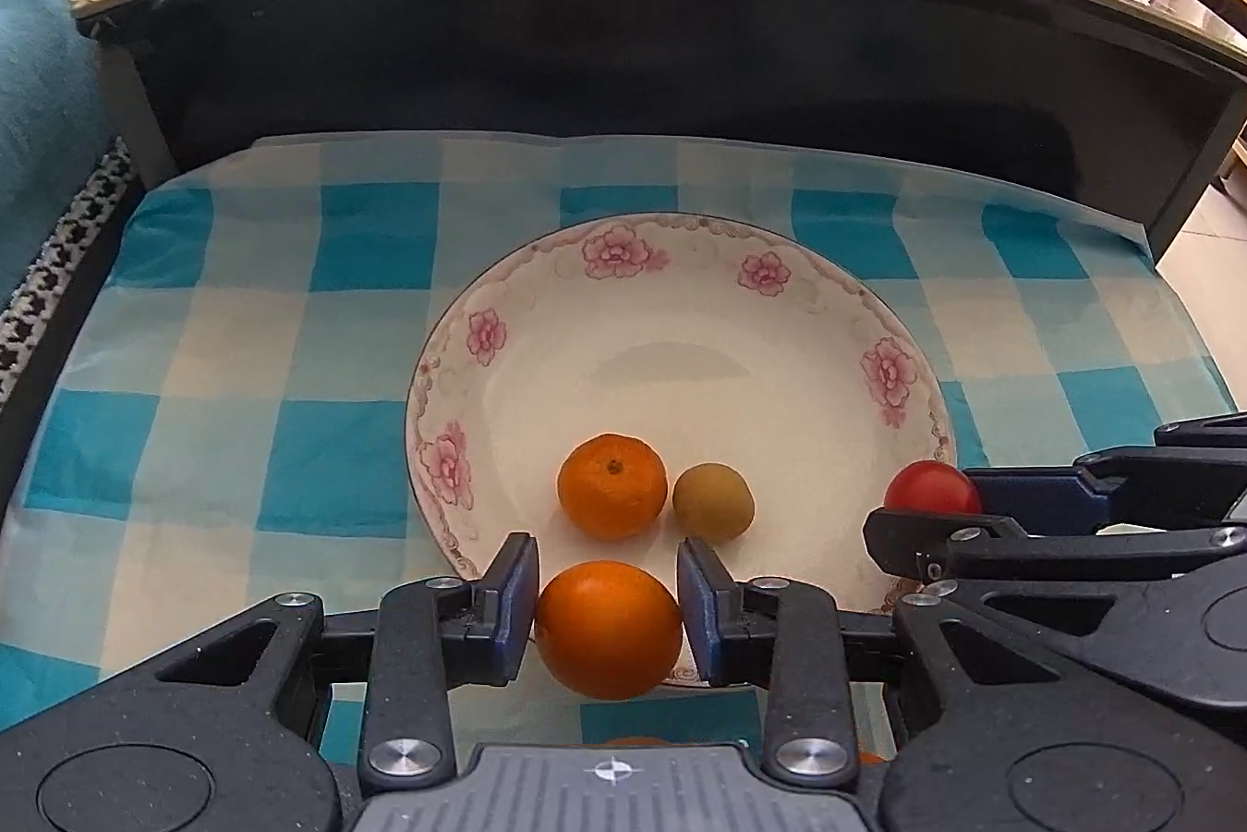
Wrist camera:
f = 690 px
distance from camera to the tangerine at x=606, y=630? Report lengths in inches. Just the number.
5.0
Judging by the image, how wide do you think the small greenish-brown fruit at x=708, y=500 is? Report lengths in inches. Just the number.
1.0
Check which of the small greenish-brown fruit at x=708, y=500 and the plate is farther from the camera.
plate
